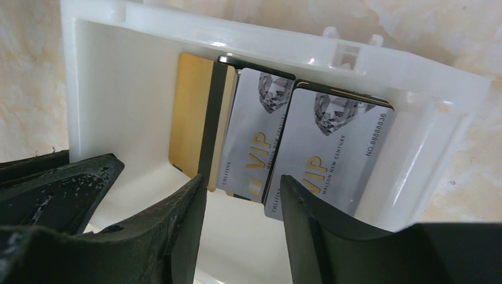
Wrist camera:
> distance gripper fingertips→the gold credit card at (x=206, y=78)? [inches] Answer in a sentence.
The gap from the gripper tips to the gold credit card at (x=206, y=78) is around 2.8in.
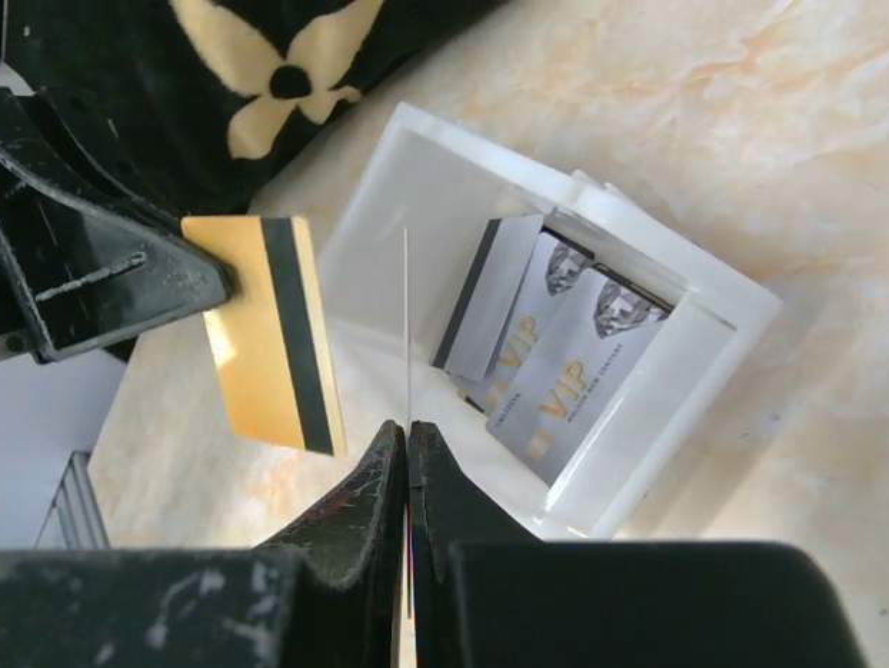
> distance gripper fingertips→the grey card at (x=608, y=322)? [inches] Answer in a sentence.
The gap from the gripper tips to the grey card at (x=608, y=322) is around 5.3in.
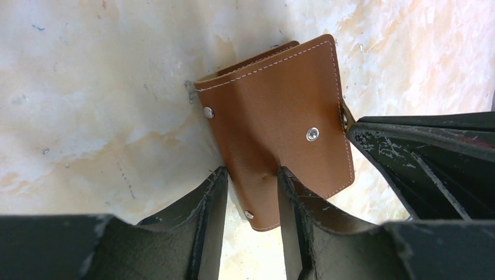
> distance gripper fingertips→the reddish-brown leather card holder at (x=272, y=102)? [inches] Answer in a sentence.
The gap from the gripper tips to the reddish-brown leather card holder at (x=272, y=102) is around 1.7in.
